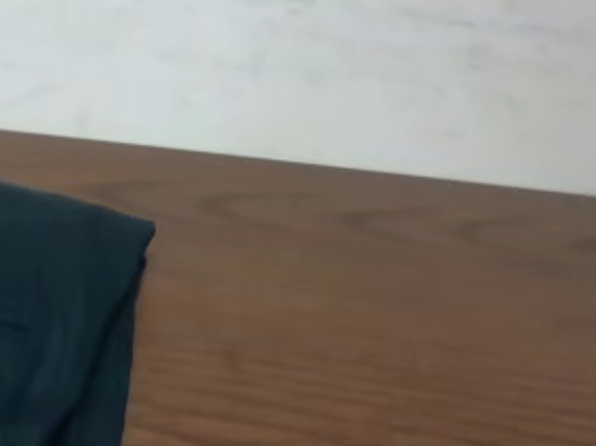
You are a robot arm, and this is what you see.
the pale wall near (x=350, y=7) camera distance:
22.4 inches
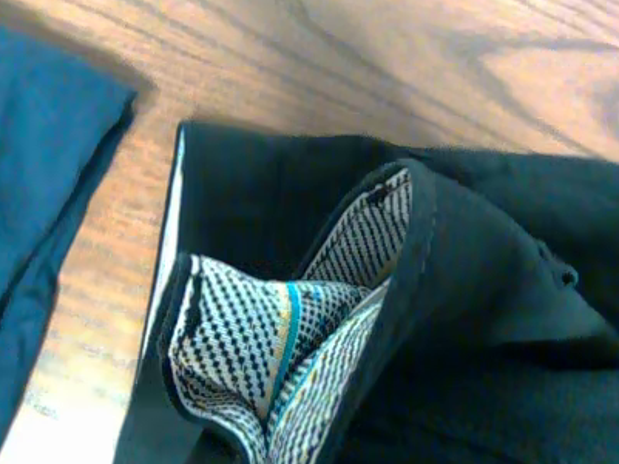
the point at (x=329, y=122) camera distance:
10.3 inches
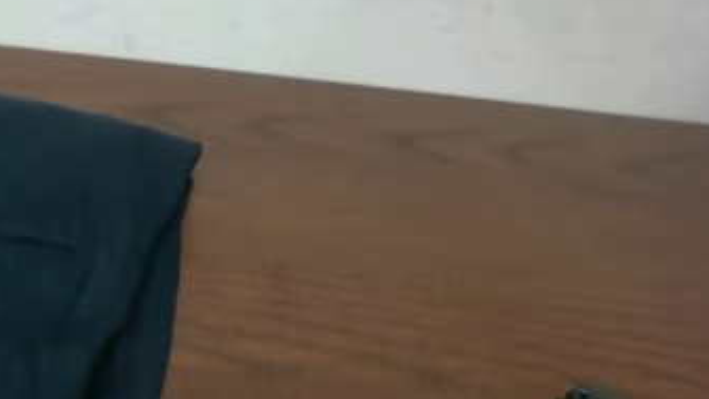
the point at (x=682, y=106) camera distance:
27.6 inches
